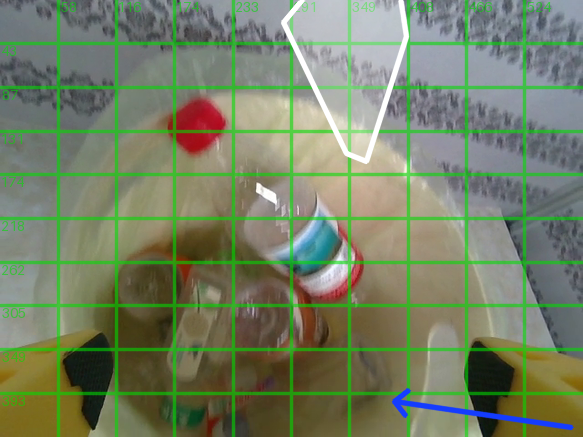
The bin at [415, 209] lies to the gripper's right.
